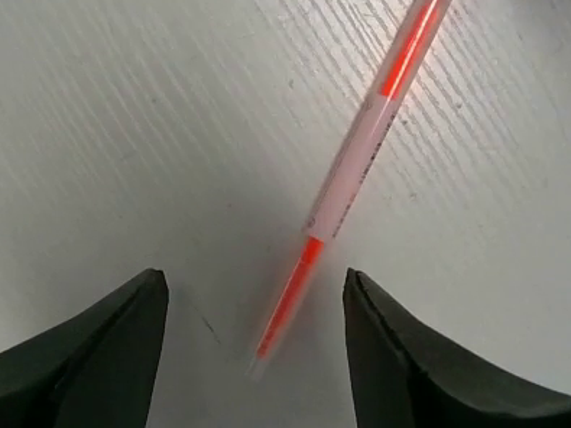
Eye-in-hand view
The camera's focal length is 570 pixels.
### what sideways move puts the gripper in line with the red-pink stick, in mm? Roughly is fine.
Right 35 millimeters

### If the end effector travels 20 millimeters straight along where it's pointed, does it stop short of the red-pink stick?
Yes

